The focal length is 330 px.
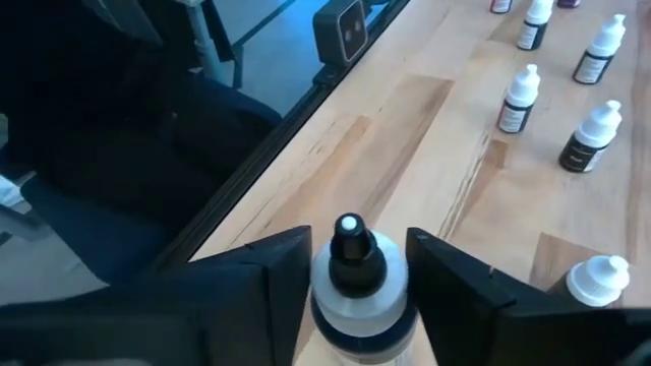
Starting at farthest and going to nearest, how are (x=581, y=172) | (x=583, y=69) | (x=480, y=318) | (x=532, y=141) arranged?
(x=583, y=69) → (x=532, y=141) → (x=581, y=172) → (x=480, y=318)

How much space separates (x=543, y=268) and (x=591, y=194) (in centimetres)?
6.1

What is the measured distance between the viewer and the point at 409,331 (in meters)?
0.10

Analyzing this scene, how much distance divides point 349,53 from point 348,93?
1.52 inches

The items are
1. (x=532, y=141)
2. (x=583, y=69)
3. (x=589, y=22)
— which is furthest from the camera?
(x=589, y=22)

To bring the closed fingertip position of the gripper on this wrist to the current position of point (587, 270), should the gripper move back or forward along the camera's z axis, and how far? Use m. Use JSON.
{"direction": "forward", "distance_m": 0.023}

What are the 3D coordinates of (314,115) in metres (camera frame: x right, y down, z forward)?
(-0.014, -0.058, 0.273)

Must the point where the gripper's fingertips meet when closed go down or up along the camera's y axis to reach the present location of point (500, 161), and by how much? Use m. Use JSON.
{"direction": "up", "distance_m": 0.035}

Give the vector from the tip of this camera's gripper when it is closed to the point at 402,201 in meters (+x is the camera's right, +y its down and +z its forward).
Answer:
(0.034, -0.008, 0.099)

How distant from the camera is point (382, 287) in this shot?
8.8 centimetres

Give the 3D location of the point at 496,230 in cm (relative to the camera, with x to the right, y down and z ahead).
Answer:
(9.4, 2.5, 18.8)

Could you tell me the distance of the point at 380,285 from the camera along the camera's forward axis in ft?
0.29

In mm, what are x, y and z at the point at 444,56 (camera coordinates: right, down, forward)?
(102, -118, 301)

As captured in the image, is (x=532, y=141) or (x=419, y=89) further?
(x=419, y=89)

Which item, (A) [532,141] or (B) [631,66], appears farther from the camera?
(B) [631,66]

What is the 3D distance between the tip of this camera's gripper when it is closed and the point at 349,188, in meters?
0.11

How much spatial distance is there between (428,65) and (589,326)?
11.39 inches

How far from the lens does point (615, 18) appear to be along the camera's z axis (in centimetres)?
22.4

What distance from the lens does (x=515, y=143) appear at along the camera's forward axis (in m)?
0.23

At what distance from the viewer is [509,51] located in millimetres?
291

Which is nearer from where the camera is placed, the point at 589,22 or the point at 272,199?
the point at 272,199

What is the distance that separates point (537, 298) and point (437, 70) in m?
0.26

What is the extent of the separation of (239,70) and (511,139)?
6.053 feet

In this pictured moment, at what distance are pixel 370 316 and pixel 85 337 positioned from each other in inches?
2.52

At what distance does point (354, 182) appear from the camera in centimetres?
22.3

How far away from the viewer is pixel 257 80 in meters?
1.76

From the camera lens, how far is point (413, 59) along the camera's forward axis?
0.998 feet
